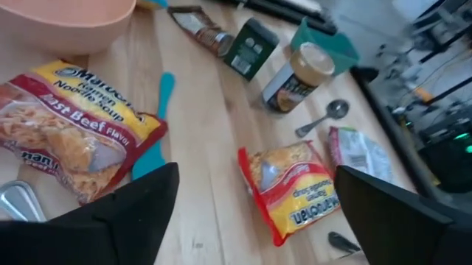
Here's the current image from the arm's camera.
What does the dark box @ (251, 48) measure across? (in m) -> Probably around 0.057 meters.
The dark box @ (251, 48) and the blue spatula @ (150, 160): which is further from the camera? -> That would be the dark box.
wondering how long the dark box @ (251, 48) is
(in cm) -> around 8.1 centimeters
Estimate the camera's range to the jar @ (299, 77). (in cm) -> Approximately 32.6 centimeters.
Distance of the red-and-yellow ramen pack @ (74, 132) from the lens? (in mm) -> About 190 millimeters from the camera.
